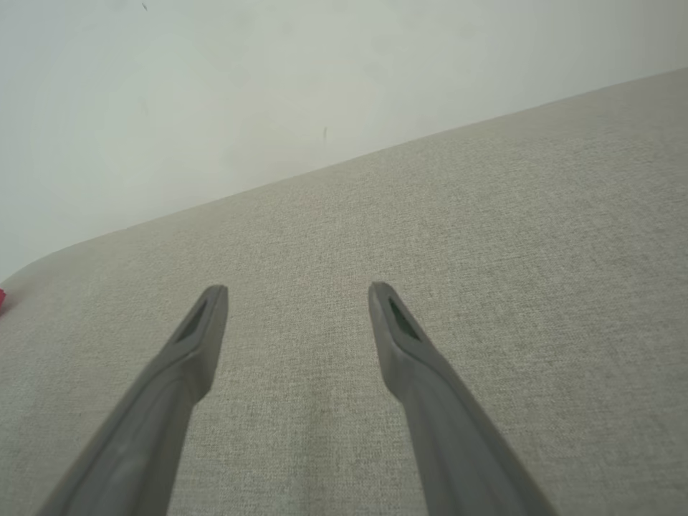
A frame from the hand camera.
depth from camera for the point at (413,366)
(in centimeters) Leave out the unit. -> 7.9
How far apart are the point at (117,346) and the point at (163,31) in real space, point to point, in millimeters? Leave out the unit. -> 505
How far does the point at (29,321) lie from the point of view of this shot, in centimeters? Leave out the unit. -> 32.3
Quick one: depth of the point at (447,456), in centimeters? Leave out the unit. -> 6.1
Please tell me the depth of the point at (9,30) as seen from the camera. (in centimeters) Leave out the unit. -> 52.3
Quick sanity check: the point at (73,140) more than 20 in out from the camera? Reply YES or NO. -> YES
